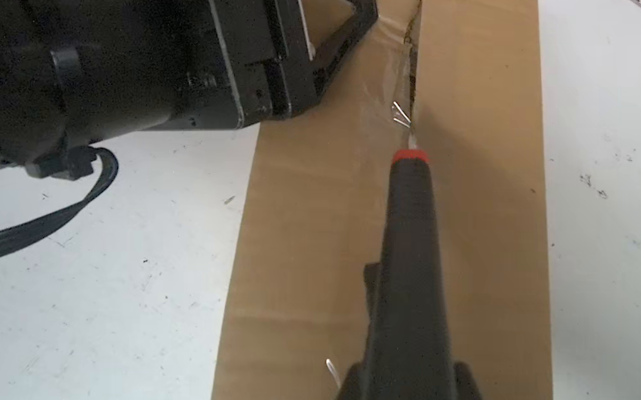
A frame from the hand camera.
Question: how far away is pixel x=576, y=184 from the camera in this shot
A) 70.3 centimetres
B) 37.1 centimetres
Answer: B

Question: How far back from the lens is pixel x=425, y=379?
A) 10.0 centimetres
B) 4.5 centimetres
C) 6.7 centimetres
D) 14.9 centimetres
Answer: C

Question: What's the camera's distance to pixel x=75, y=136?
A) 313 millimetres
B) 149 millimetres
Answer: B

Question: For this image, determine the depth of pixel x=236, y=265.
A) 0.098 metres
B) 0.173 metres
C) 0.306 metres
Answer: B

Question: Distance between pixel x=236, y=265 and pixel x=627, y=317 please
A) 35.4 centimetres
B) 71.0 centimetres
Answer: A

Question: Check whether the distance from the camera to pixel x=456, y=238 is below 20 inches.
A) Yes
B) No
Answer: A

